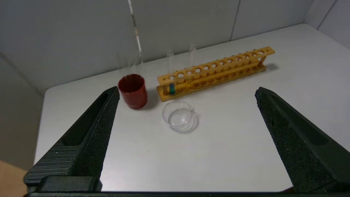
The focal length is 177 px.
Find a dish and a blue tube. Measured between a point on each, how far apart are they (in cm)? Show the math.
Dish: at (179, 116), depth ~ 54.4 cm
Blue tube: at (171, 88), depth ~ 57.5 cm
Difference across the image ~ 9.1 cm
Depth difference = 57.5 - 54.4 = 3.1 cm
Distance = sqrt(difference across the image**2 + depth difference**2) = sqrt(9.1**2 + 3.1**2) = 9.6 cm
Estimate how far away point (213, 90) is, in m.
0.598
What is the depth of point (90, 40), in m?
0.591
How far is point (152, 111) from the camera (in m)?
0.561
